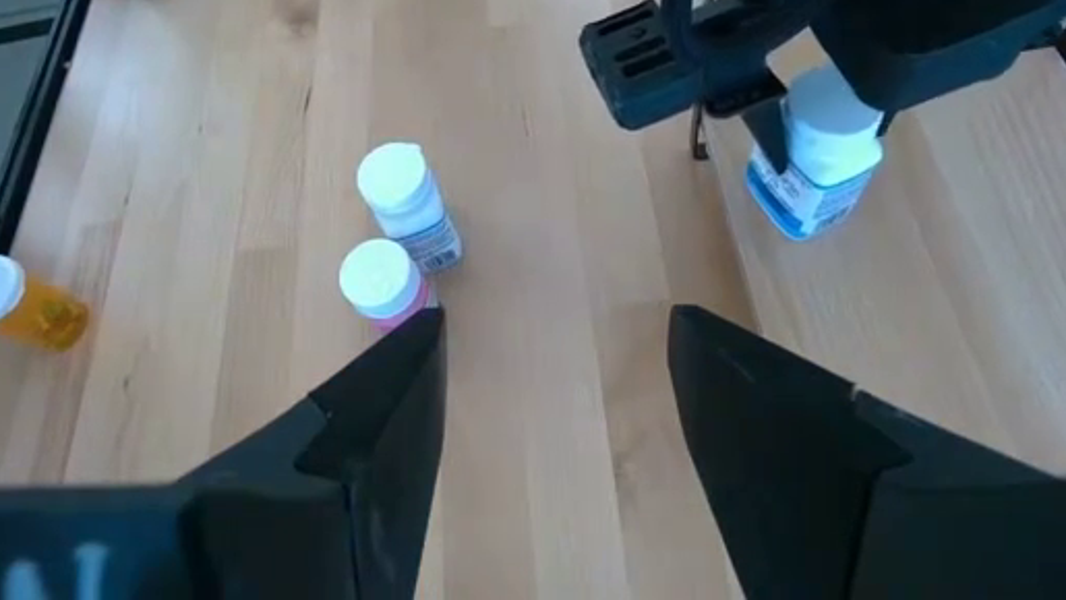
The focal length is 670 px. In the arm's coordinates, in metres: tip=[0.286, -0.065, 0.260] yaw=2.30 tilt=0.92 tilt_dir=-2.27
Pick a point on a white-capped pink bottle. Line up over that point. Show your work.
White-capped pink bottle: pixel (379, 282)
Where the gripper would land: (621, 535)
Error right in the image: about -0.109 m
Error up in the image: about 0.111 m
Image right, in the arm's axes = (cos(yaw), sin(yaw)) = (cos(2.30), sin(2.30)) = (-0.666, 0.746)
Image up, in the arm's axes = (-sin(yaw), cos(yaw)) = (-0.746, -0.666)
Move = error right * image right + error up * image up = -0.109 * (-0.666, 0.746) + 0.111 * (-0.746, -0.666) = (-0.010, -0.155) m
New position = tip + move = (0.286, -0.065) + (-0.010, -0.155) = (0.276, -0.220) m
Length of the move = sqrt((-0.010)^2 + (-0.155)^2) = 0.155 m
Lined up to begin with (within 0.02 m)? 0.155 >= 0.02, so no
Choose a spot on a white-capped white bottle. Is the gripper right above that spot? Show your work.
White-capped white bottle: pixel (406, 205)
Where the gripper would land: (621, 535)
Error right in the image: about -0.098 m
Error up in the image: about 0.153 m
Image right, in the arm's axes = (cos(yaw), sin(yaw)) = (cos(2.30), sin(2.30)) = (-0.666, 0.746)
Image up, in the arm's axes = (-sin(yaw), cos(yaw)) = (-0.746, -0.666)
Move = error right * image right + error up * image up = -0.098 * (-0.666, 0.746) + 0.153 * (-0.746, -0.666) = (-0.049, -0.175) m
New position = tip + move = (0.286, -0.065) + (-0.049, -0.175) = (0.237, -0.240) m
Length of the move = sqrt((-0.049)^2 + (-0.175)^2) = 0.182 m
Lined up (within 0.02 m)? 0.182 >= 0.02, so no
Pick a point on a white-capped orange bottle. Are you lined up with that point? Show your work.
White-capped orange bottle: pixel (13, 305)
Where the gripper would land: (621, 535)
Error right in the image: about -0.346 m
Error up in the image: about 0.123 m
Image right, in the arm's axes = (cos(yaw), sin(yaw)) = (cos(2.30), sin(2.30)) = (-0.666, 0.746)
Image up, in the arm's axes = (-sin(yaw), cos(yaw)) = (-0.746, -0.666)
Move = error right * image right + error up * image up = -0.346 * (-0.666, 0.746) + 0.123 * (-0.746, -0.666) = (0.139, -0.340) m
New position = tip + move = (0.286, -0.065) + (0.139, -0.340) = (0.425, -0.405) m
Length of the move = sqrt(0.139^2 + (-0.340)^2) = 0.367 m
Lined up (within 0.02 m)? 0.367 >= 0.02, so no
